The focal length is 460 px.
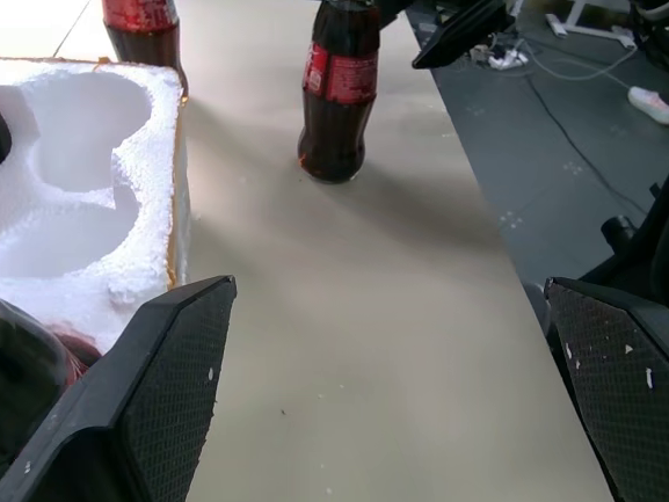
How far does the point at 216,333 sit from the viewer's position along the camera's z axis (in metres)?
0.09

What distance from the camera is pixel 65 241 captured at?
209 millimetres

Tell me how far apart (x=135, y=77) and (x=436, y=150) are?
0.851ft

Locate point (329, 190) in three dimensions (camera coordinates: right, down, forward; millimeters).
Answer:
(-3, -47, 360)

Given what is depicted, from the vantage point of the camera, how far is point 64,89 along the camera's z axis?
250 millimetres

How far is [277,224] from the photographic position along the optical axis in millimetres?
328

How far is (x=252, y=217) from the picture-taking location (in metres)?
0.33

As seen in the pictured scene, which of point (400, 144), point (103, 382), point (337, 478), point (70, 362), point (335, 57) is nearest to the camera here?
point (103, 382)

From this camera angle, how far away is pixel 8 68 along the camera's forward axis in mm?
244

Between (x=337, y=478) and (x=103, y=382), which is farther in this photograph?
(x=337, y=478)

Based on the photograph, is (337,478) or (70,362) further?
(337,478)

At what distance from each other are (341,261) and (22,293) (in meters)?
0.19

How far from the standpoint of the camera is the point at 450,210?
0.36 meters

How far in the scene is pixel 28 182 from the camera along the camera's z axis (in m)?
0.23

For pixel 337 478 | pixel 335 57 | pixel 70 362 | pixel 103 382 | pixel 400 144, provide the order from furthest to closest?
pixel 400 144, pixel 335 57, pixel 337 478, pixel 70 362, pixel 103 382

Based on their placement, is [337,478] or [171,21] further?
[171,21]

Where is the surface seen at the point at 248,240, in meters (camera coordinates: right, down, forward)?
(-0.058, -0.007, 0.314)

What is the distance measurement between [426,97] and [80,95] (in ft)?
1.09

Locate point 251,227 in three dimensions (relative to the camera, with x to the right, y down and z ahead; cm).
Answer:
(-5.8, -1.6, 32.2)

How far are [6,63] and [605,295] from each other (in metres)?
0.30

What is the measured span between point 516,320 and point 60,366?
26.0cm

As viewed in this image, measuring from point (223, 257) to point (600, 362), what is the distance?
0.25 meters

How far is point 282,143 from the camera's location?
15.45 inches
